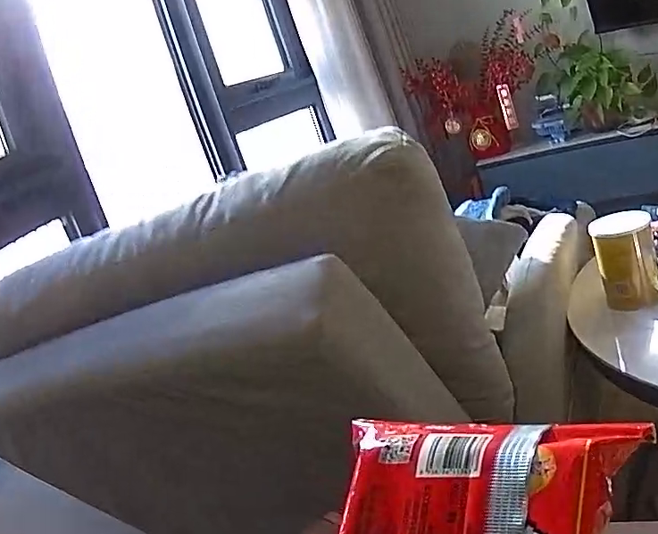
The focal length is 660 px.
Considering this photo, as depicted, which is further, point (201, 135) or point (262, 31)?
point (262, 31)

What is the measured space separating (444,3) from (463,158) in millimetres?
620

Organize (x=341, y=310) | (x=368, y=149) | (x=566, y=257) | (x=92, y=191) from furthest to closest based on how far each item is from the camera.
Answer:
1. (x=92, y=191)
2. (x=566, y=257)
3. (x=368, y=149)
4. (x=341, y=310)

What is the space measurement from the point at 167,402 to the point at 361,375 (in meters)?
0.18

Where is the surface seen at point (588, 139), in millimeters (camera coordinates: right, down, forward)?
(855, -462, 2118)

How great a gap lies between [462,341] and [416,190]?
0.513 ft

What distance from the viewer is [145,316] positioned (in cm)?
56.3

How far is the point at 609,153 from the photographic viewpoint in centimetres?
210.5

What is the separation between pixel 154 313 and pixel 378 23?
2.04m

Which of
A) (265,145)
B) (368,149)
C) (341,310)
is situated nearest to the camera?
(341,310)

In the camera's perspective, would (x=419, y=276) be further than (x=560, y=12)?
No

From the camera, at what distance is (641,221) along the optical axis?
807 millimetres

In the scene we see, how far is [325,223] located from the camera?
0.54 metres

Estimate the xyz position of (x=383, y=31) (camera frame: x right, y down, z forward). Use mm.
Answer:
(162, -880, 2361)

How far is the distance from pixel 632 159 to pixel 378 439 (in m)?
2.22

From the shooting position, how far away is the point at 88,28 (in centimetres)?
158.4

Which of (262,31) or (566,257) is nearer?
(566,257)

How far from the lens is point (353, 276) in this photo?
19.57 inches

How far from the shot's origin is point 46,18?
145.8 cm

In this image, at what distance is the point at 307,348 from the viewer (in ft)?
1.49

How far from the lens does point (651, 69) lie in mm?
2106

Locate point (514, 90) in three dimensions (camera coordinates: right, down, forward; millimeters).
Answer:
(629, -651, 2261)

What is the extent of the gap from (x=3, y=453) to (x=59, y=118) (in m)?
0.87
